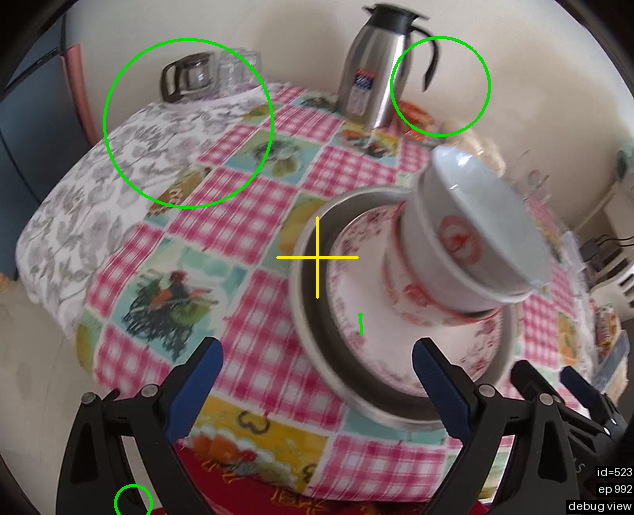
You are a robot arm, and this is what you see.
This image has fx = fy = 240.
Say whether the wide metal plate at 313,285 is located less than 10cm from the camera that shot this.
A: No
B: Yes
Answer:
A: No
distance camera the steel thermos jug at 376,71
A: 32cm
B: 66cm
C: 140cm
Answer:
A: 32cm
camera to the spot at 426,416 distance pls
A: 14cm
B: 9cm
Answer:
A: 14cm
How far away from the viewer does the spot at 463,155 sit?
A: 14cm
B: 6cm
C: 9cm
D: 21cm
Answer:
A: 14cm
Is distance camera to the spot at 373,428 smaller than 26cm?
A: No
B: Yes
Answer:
B: Yes
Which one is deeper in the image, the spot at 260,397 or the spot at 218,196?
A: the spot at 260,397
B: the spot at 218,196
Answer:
B: the spot at 218,196
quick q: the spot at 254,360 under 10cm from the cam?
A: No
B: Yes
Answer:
A: No
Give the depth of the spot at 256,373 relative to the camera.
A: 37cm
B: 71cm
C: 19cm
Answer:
C: 19cm
